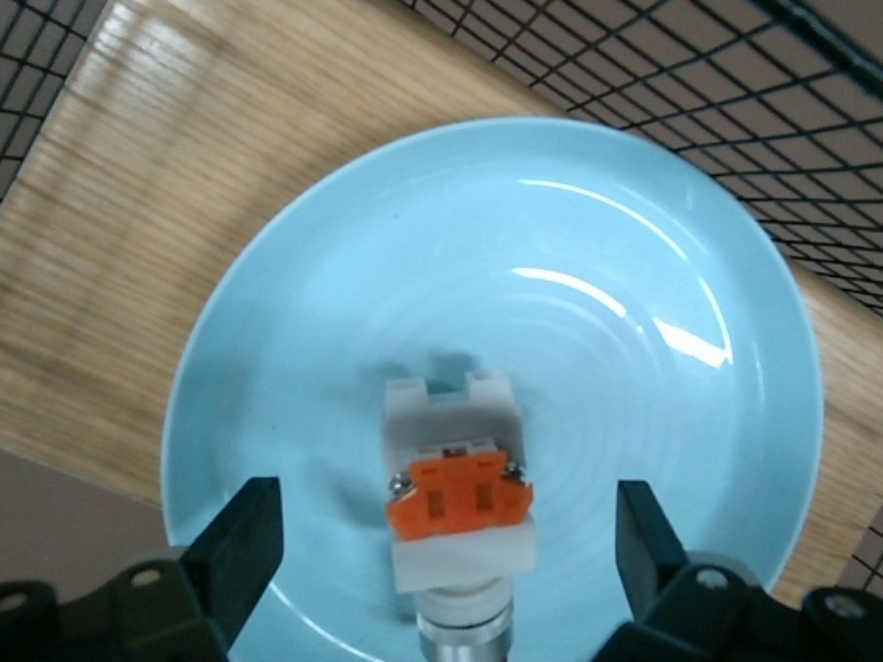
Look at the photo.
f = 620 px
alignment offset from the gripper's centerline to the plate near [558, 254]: right: 1.2 in, up: 2.7 in
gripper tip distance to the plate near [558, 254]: 3.1 in
